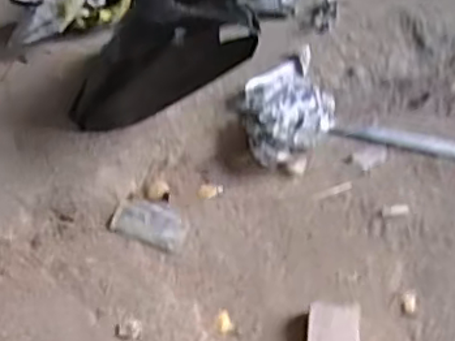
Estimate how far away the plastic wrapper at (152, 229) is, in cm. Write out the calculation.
Edges: (115, 210), (185, 237)
Real span ~ 8.8 cm
Span in pixels = sqrt((185 - 115)**2 + (237 - 210)**2) = 75 px
Focal length ~ 750 px
Distance = focal length * real span / span in pixels = 750 * 8.8 / 75 = 88.0 cm
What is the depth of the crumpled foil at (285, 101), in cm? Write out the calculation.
Edges: (253, 77), (300, 174)
Real span ~ 13.6 cm
Span in pixels = sqrt((300 - 253)**2 + (174 - 77)**2) = 108 px
Distance = focal length * real span / span in pixels = 750 * 13.6 / 108 = 94.4 cm
